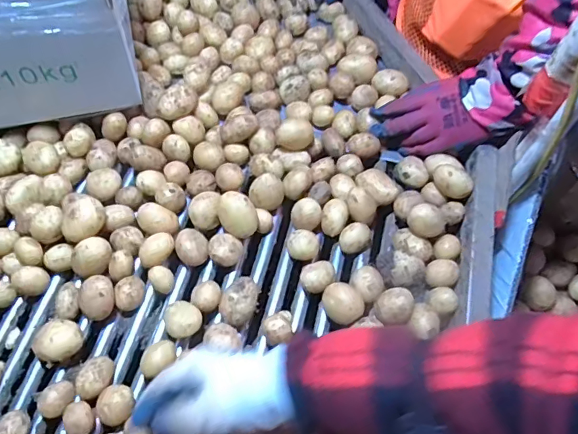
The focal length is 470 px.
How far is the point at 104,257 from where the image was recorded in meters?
0.563

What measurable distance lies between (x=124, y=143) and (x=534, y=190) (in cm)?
54.7

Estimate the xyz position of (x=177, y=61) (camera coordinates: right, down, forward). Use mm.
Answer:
(-174, -241, 727)

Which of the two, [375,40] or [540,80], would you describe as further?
[375,40]

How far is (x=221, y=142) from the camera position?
2.177ft

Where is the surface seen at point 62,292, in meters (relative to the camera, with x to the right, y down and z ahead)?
(-0.268, 0.090, 0.546)

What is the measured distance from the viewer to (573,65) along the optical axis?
46.9 centimetres

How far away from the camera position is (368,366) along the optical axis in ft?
1.192

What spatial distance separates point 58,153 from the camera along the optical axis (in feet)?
2.081

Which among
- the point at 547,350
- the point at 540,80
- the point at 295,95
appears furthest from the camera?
the point at 295,95

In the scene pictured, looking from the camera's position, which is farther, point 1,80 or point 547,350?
point 1,80

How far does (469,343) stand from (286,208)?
0.337 meters

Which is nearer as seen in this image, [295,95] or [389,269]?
[389,269]

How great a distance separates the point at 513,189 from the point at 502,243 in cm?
7.4

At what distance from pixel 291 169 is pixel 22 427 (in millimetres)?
430

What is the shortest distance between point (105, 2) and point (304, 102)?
11.84 inches

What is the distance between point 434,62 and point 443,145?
0.220 meters

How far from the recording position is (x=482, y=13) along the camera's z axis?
0.648 meters

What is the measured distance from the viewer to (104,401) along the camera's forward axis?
489 mm

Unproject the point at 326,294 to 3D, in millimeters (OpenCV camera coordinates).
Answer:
(44, 91, 561)

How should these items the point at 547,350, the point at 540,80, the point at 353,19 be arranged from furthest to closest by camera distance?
the point at 353,19
the point at 540,80
the point at 547,350

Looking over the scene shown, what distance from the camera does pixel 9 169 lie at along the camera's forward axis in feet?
2.003

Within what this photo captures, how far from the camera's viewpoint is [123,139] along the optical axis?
65.9 cm
